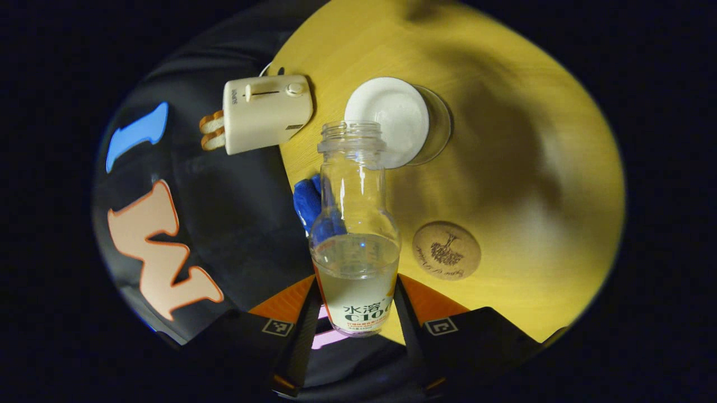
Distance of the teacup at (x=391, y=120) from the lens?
The teacup at (x=391, y=120) appears at a camera distance of 15.0 centimeters.
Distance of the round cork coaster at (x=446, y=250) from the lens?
The round cork coaster at (x=446, y=250) appears at a camera distance of 18.1 centimeters.
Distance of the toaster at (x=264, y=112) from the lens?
The toaster at (x=264, y=112) appears at a camera distance of 21.7 centimeters.
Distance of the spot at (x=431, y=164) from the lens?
The spot at (x=431, y=164) appears at a camera distance of 16.7 centimeters.
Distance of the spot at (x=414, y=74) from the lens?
The spot at (x=414, y=74) appears at a camera distance of 13.7 centimeters.
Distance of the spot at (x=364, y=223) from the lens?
The spot at (x=364, y=223) appears at a camera distance of 9.1 centimeters.
